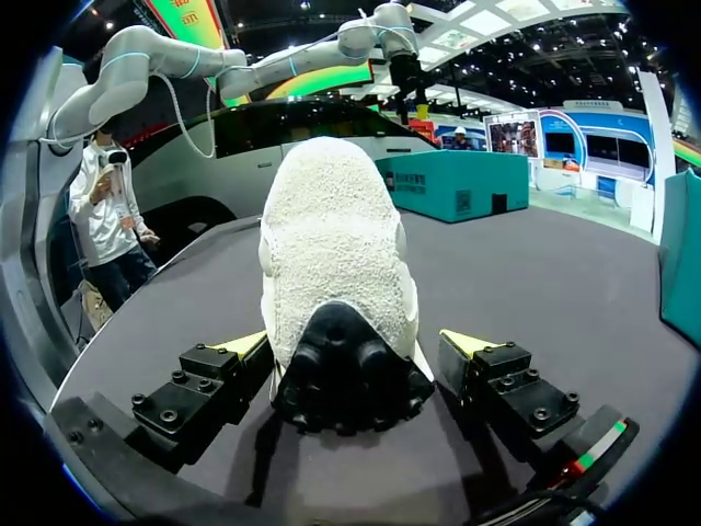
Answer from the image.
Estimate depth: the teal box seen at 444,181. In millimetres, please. Around 404mm.
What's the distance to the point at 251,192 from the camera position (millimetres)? Around 2307mm.
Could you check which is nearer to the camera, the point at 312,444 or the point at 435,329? The point at 312,444.
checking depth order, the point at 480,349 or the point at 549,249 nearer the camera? The point at 480,349.
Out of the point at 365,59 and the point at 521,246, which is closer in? The point at 521,246.
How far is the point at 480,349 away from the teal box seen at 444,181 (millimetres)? Around 391mm.
